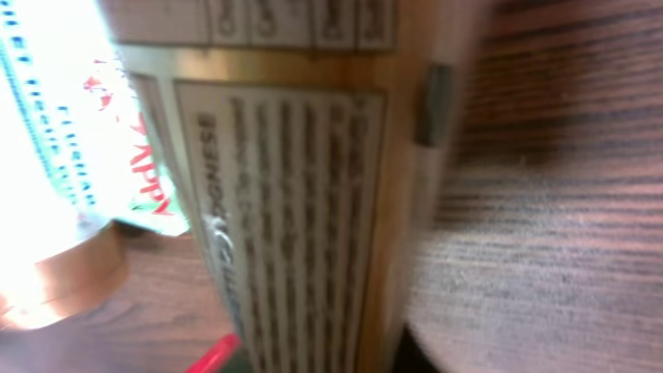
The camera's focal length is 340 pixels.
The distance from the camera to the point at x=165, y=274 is 0.174 m.
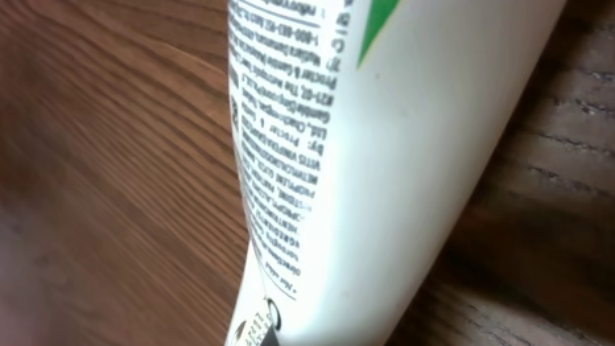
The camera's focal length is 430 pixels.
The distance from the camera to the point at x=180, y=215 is 0.166 m.
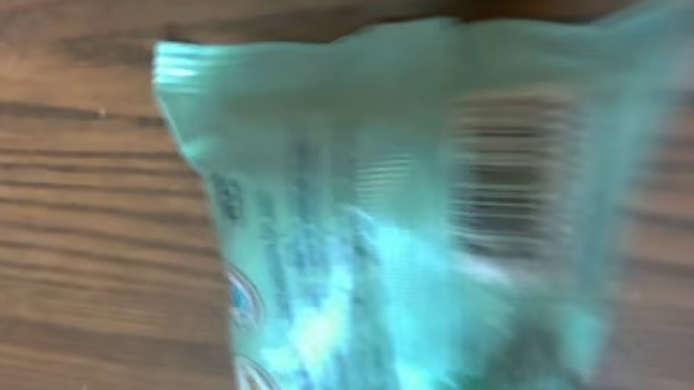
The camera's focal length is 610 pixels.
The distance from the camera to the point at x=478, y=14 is 0.105 m.
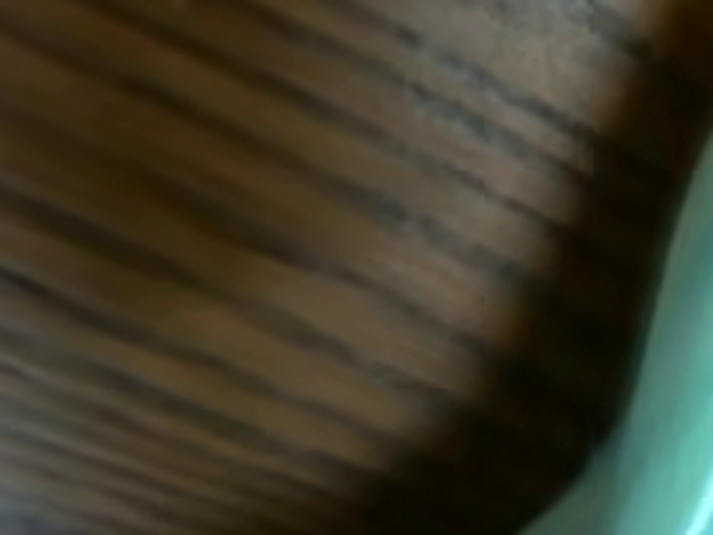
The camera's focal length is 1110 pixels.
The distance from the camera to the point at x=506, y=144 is 0.097 m.
